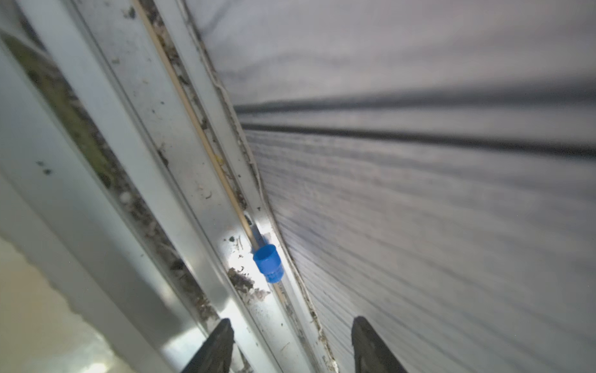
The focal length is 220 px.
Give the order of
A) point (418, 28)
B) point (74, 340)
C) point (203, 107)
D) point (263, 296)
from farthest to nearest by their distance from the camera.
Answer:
point (263, 296) → point (203, 107) → point (74, 340) → point (418, 28)

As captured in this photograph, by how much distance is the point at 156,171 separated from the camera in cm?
8.3

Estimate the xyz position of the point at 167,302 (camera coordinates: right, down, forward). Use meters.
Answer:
(-0.056, 0.047, 0.089)

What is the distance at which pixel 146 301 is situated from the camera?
0.085m

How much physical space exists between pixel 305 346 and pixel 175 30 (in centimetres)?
20.8

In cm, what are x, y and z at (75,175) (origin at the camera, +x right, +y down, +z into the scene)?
(-7.4, -0.3, 7.1)

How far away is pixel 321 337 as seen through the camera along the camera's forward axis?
0.570 ft

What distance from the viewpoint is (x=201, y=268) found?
9.7cm

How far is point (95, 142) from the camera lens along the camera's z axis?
0.255ft

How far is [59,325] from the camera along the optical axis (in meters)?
0.061

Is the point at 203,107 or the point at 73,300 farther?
the point at 203,107

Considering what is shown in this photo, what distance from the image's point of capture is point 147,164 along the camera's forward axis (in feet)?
0.266

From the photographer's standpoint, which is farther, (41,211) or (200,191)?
(200,191)

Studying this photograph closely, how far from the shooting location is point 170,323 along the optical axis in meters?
0.091

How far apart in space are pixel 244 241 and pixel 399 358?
9.9 cm

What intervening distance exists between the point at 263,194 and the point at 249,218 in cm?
1.6

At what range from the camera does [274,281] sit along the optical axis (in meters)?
0.135

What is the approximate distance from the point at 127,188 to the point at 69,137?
2.2cm

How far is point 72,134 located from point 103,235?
0.109 feet

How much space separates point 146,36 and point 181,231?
81 mm

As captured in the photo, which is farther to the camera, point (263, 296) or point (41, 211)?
point (263, 296)

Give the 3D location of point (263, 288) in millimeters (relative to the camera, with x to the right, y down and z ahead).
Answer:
(-23, 64, 142)

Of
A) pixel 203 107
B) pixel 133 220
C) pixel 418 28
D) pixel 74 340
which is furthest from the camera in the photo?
pixel 203 107
